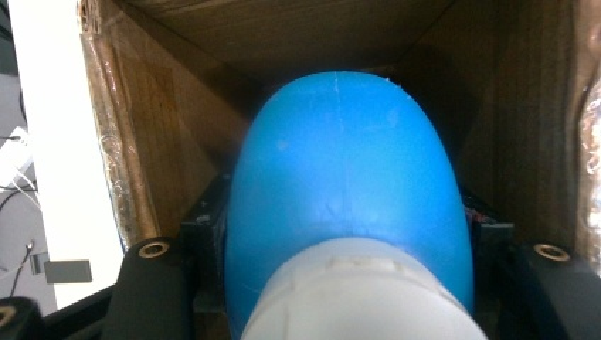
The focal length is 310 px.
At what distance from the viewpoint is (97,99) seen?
6.7 centimetres

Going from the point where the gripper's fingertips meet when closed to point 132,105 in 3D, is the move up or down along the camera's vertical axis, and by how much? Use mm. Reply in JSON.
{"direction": "up", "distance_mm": 24}

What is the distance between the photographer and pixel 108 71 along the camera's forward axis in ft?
0.22

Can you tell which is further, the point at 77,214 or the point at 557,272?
the point at 77,214

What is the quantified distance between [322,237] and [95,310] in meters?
0.05

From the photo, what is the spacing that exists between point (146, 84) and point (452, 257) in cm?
8.9

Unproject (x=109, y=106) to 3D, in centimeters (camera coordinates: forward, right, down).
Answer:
(6.8, -4.3, -1.4)

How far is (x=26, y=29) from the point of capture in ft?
0.84

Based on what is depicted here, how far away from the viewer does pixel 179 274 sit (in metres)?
0.06

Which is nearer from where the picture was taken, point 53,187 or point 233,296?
point 233,296

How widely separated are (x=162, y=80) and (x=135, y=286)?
6.0cm

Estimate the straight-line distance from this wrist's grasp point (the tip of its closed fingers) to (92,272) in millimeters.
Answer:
273

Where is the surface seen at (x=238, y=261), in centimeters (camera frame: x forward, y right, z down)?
(7.4, -1.5, 2.2)

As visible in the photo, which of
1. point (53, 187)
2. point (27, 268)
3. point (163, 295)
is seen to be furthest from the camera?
point (27, 268)

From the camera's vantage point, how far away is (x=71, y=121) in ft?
0.86

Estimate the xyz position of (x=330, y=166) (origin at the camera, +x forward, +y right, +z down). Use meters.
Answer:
(0.071, 0.007, -0.001)

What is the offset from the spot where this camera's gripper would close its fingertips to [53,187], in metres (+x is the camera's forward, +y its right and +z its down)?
(0.159, -0.231, 0.008)

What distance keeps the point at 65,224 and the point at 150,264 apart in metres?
0.28

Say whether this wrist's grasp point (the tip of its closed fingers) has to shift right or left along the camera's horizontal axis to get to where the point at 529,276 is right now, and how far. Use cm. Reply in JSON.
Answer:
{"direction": "right", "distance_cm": 3.6}

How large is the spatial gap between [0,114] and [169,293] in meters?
1.28

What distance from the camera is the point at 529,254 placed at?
0.06 meters

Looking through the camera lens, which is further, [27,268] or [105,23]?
[27,268]

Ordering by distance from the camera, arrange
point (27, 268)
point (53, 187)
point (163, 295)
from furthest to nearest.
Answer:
point (27, 268), point (53, 187), point (163, 295)

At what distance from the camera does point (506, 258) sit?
0.07 m

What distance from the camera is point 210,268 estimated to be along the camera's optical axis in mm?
74

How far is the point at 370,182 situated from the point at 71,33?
11.70 inches

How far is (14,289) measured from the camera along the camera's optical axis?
1018mm
